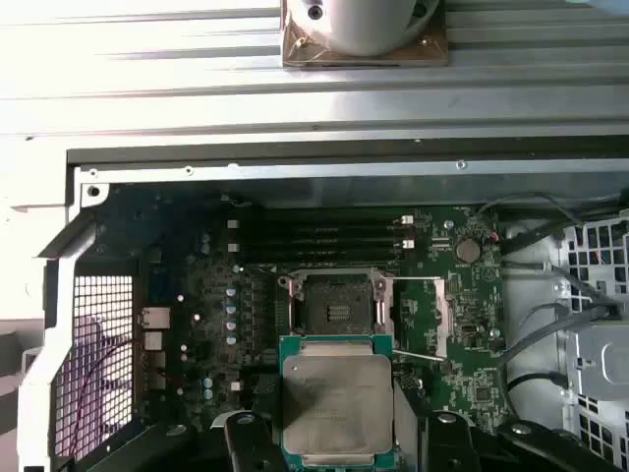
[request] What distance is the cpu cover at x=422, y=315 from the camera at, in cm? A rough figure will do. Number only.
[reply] 34
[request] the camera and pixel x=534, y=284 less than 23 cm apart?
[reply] No
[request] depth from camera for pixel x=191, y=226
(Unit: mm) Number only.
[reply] 347
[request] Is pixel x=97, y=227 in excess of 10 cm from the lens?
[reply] Yes
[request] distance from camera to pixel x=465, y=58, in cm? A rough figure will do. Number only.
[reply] 38
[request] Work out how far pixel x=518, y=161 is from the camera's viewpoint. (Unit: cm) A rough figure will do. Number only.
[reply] 19
